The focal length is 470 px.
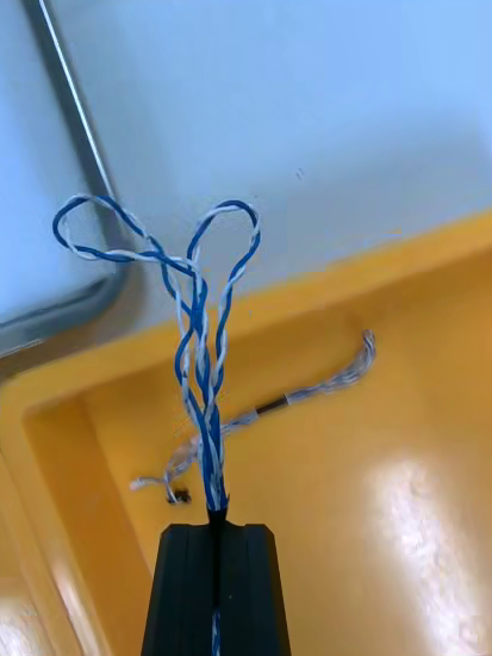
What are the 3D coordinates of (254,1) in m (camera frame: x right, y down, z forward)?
(0.005, -0.189, 0.263)

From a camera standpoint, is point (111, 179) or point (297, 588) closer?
point (111, 179)

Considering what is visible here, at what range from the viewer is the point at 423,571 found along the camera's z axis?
29.9cm

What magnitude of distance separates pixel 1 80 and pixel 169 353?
0.651ft

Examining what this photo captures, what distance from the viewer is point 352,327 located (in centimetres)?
28.2

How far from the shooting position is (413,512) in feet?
0.97

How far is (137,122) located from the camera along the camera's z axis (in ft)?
0.89

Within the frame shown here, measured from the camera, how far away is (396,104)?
0.889 feet

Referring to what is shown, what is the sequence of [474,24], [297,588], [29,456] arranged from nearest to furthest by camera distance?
[29,456], [474,24], [297,588]

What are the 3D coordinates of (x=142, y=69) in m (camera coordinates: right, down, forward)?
(-0.061, -0.153, 0.268)

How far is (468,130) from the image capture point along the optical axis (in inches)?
10.74

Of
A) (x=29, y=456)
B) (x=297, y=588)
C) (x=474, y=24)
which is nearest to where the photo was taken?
(x=29, y=456)

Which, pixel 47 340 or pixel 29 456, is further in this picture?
pixel 47 340

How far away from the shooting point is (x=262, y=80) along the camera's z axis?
10.58 inches

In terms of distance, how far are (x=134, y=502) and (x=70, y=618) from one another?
7.2 centimetres

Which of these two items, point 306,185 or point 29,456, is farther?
point 306,185

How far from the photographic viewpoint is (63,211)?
272mm

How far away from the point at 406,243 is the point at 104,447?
0.21 metres

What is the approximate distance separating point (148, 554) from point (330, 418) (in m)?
0.14

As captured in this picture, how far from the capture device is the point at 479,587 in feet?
0.98

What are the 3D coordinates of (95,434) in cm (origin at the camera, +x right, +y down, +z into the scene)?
(-9.4, 6.6, 29.1)

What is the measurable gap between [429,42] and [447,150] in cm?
6.2

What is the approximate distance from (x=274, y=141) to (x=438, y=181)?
0.10 meters
